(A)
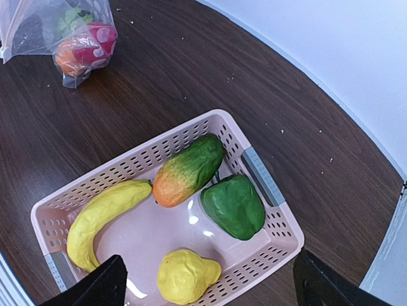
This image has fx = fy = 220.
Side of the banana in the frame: left.
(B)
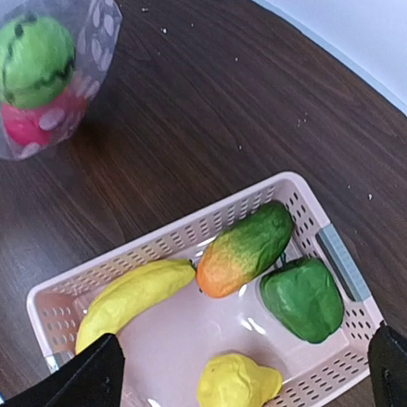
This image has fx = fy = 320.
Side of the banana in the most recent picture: left.
